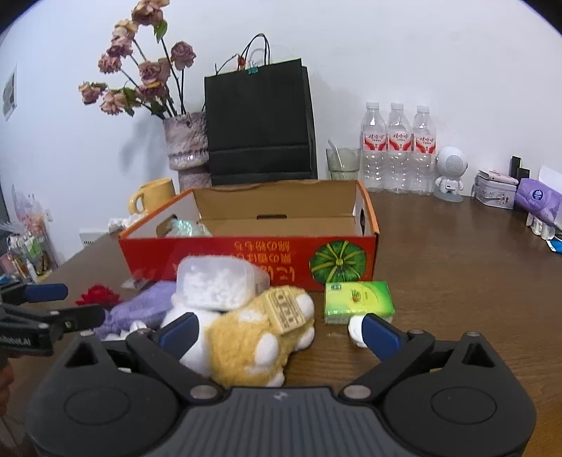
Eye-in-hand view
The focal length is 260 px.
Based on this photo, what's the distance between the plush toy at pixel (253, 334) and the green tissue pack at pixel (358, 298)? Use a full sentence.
Between the plush toy at pixel (253, 334) and the green tissue pack at pixel (358, 298), the distance is 11.9 centimeters.
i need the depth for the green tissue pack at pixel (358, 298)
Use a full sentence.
The range from the camera to the green tissue pack at pixel (358, 298) is 24.3 centimeters.
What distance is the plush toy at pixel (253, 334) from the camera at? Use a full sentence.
From the lens, the plush toy at pixel (253, 334) is about 17.0 centimeters away.
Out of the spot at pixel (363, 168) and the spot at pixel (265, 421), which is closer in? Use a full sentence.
Comparing how far the spot at pixel (363, 168) and the spot at pixel (265, 421) are from the camera, the nearer is the spot at pixel (265, 421).
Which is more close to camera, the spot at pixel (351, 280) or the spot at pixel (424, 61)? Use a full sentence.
Of the spot at pixel (351, 280) and the spot at pixel (424, 61), the camera is closer to the spot at pixel (351, 280).
